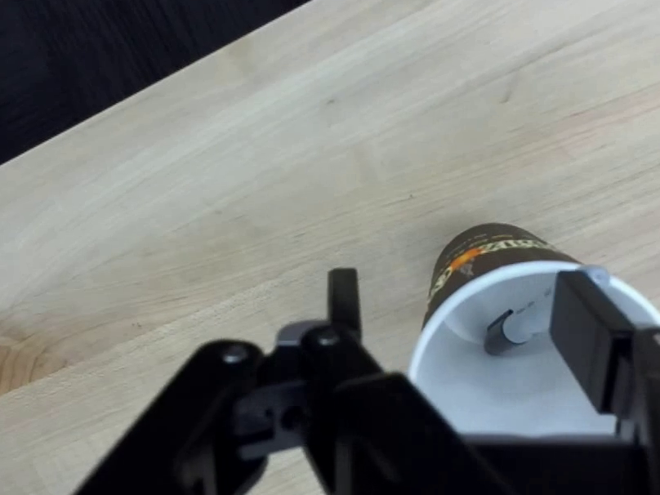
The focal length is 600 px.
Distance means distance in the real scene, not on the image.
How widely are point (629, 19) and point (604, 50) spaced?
1.6 centimetres

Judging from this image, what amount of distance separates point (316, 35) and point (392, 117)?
0.051 metres

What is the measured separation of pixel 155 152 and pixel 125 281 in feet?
0.233

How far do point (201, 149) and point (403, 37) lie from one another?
10.9 centimetres

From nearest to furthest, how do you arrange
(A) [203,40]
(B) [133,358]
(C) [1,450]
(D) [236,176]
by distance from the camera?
1. (D) [236,176]
2. (B) [133,358]
3. (C) [1,450]
4. (A) [203,40]

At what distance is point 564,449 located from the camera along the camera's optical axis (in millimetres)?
93

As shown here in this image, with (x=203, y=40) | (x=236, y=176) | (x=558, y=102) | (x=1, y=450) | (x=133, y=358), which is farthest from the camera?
(x=203, y=40)

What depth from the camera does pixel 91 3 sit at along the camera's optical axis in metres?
1.123

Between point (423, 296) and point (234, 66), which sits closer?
point (234, 66)

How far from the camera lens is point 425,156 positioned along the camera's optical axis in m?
0.282

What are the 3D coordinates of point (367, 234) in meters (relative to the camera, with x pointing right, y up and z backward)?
(0.019, 0.006, -0.295)

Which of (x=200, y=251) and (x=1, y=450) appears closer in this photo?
(x=200, y=251)

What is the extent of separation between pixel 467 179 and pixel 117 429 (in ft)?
0.779

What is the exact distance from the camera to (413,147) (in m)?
0.282

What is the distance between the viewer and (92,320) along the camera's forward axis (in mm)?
326

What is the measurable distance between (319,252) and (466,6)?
133 millimetres

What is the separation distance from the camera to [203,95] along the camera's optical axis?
0.286 metres

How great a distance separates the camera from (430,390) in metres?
0.234

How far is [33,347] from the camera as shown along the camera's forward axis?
0.335m

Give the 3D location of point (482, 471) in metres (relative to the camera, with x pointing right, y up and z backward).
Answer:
(0.020, -0.029, -0.077)

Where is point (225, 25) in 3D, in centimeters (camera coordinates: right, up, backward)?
(-19.0, 40.7, -110.5)

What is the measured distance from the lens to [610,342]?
0.129m

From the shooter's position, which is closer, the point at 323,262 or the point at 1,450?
the point at 323,262
